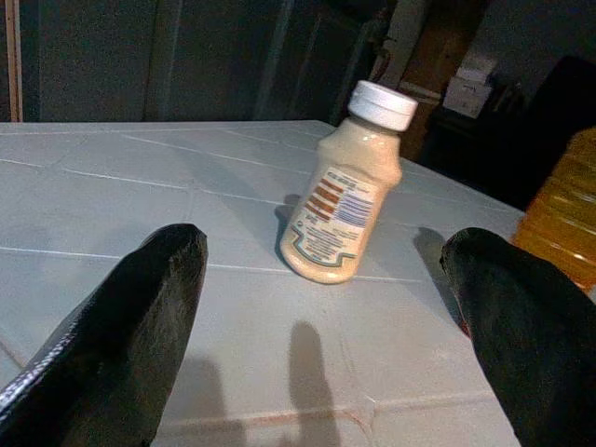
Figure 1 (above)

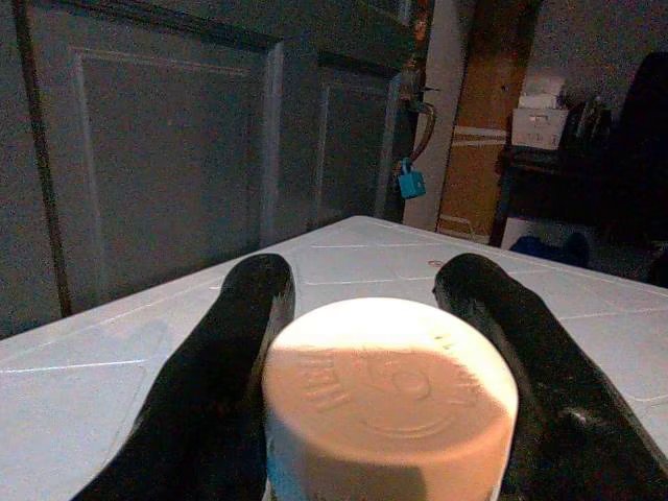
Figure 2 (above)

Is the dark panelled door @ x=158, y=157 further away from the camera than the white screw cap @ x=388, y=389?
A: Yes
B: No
A
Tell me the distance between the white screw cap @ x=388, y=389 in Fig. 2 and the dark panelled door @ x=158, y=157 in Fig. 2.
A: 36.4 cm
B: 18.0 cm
A
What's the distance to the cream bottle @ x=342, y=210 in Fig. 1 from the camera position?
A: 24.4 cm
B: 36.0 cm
A
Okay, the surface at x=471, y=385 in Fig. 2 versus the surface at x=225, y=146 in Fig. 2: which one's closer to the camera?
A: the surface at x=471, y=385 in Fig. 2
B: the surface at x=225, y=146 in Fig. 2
A
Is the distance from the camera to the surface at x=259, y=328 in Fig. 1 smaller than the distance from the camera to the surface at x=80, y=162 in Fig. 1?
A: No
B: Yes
B
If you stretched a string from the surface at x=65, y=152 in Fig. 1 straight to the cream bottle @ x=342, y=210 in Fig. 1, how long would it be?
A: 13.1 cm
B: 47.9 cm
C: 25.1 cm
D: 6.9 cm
C
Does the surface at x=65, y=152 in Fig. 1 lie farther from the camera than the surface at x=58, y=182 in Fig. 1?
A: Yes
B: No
A
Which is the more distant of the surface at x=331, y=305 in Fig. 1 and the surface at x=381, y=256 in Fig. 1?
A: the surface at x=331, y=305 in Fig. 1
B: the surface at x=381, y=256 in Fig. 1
B
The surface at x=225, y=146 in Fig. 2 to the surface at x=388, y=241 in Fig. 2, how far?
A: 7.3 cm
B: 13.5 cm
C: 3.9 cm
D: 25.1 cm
D
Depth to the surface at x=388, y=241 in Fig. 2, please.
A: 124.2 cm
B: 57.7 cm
B
